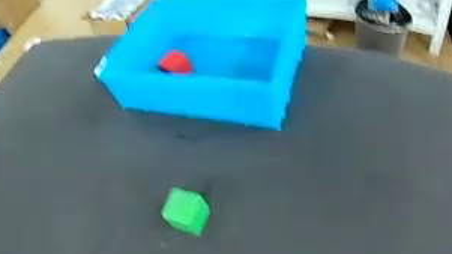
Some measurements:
Given the box and the red cube at 173,60, the farther one from the lens is the red cube.
A grasp on the green cube at 186,209 requires a jaw opening of about 0.04 m.
The depth at the green cube at 186,209 is 0.28 m.
